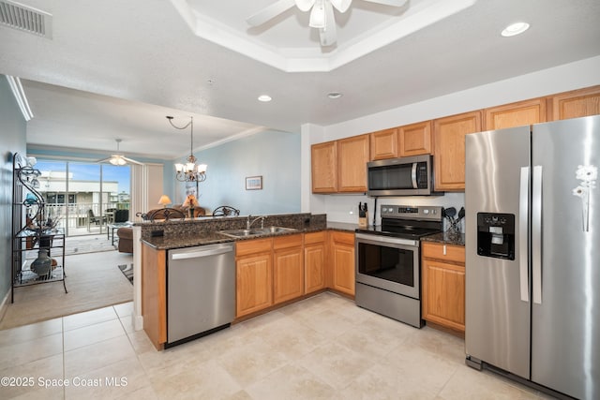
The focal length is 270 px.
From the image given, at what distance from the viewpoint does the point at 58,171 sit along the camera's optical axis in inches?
322

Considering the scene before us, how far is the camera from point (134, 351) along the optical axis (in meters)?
2.34

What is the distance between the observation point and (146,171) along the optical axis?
9.18 m

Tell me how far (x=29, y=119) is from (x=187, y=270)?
4.97 meters

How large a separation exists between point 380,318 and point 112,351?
2.56 meters

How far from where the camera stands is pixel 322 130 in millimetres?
4359

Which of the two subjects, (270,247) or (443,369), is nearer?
(443,369)

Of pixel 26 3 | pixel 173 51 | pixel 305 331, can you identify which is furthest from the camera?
pixel 305 331

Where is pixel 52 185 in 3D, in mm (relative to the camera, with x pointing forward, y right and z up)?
(8141, -7418, 421)

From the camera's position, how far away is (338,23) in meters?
2.07

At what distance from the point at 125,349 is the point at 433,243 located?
2.94m

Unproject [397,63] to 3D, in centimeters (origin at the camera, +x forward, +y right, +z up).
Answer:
(231, 83, 116)

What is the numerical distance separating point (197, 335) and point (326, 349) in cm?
120

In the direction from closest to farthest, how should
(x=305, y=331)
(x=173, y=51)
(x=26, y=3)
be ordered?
(x=26, y=3) → (x=173, y=51) → (x=305, y=331)

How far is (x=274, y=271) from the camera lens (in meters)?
3.09

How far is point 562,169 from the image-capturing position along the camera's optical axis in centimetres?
169

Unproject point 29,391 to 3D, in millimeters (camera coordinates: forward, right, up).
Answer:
(1843, -1832, -1295)

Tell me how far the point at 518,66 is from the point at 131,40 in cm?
315

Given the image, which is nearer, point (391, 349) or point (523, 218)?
point (523, 218)

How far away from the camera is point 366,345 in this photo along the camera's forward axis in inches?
95.4

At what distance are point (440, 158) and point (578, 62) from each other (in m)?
1.27

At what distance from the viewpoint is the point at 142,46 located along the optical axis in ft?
6.63

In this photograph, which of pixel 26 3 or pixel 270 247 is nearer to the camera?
pixel 26 3
